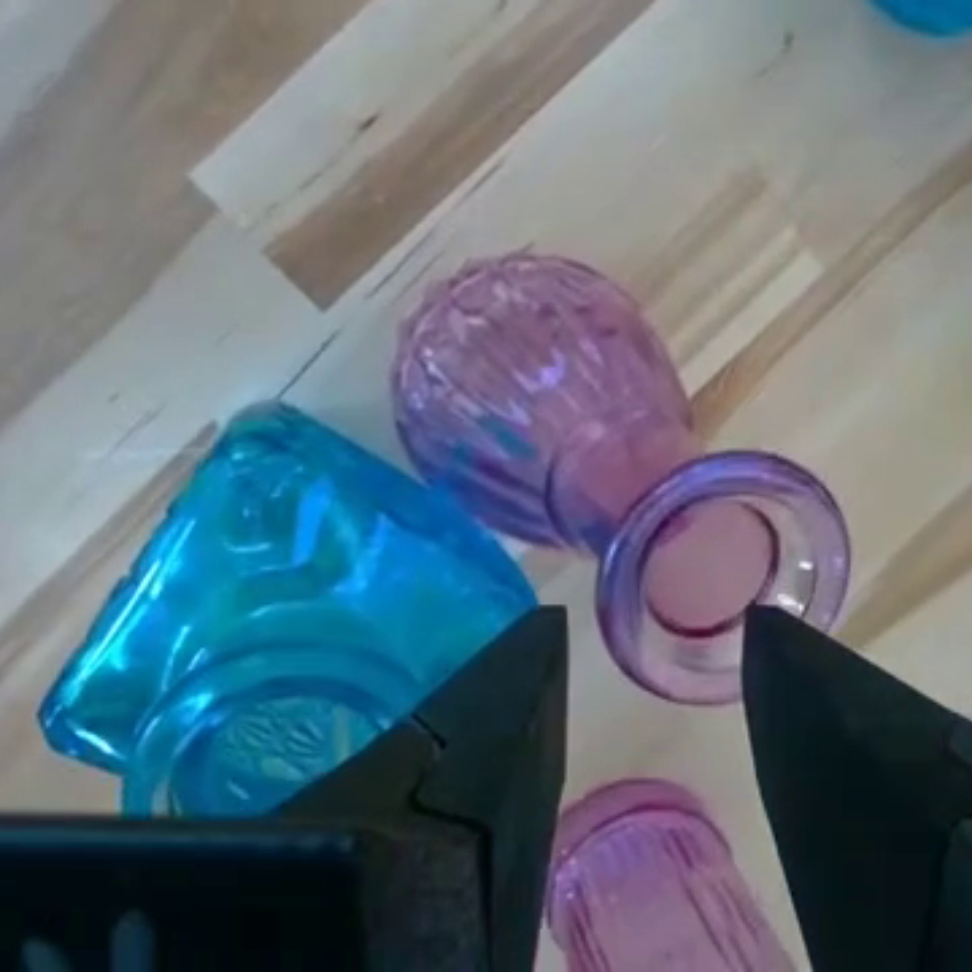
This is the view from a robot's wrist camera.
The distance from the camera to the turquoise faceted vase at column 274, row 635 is 13.5cm.
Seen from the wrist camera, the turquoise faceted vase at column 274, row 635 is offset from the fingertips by 5.9cm left.
